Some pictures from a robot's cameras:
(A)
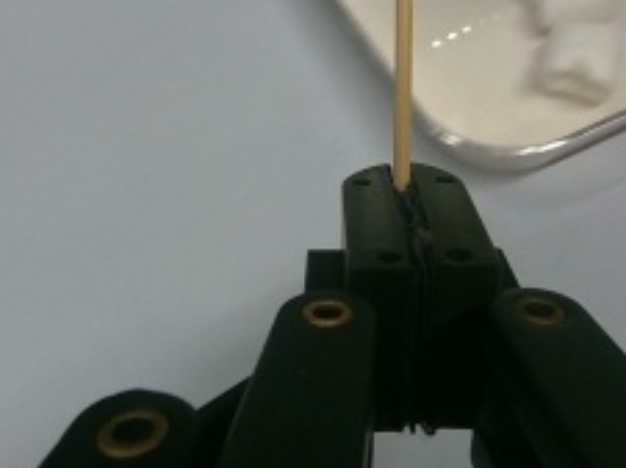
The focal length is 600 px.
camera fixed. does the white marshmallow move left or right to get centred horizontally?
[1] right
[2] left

2

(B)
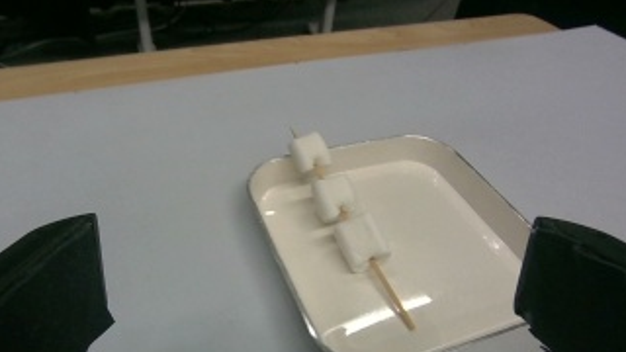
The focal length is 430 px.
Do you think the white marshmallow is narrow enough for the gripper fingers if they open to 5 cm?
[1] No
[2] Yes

2

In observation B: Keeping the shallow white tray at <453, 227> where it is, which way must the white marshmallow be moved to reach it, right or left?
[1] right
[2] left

1

